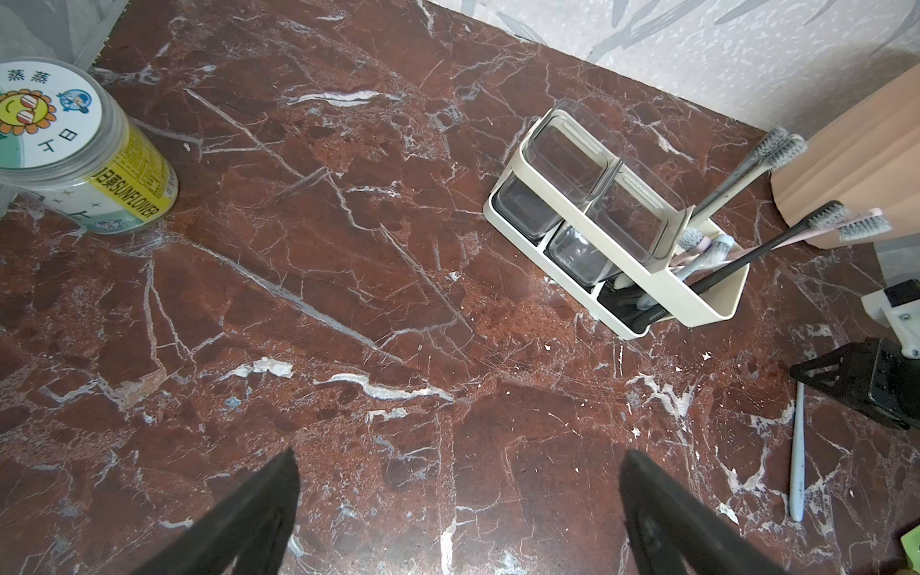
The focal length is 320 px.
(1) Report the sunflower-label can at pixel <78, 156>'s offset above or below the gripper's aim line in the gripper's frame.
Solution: For the arm to point straight at the sunflower-label can at pixel <78, 156>, its up/down shift in the end effector's frame is 0.064 m up.
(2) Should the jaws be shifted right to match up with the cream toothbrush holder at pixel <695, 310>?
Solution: Yes
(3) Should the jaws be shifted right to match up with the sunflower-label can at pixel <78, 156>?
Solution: No
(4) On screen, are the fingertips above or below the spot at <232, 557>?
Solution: The fingertips appear above the spot at <232, 557> in the photo.
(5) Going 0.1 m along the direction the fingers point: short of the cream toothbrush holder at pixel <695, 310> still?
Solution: Yes
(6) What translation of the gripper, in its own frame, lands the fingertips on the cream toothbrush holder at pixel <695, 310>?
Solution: Measured from the fingertips in the gripper's frame, the cream toothbrush holder at pixel <695, 310> lies 0.205 m to the right, 0.055 m down and 0.177 m forward.
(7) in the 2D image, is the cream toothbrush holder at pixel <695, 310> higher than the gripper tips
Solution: Yes.
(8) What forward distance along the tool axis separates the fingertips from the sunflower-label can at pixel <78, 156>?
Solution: The approach-axis offset between the TCP and the sunflower-label can at pixel <78, 156> is 0.155 m.
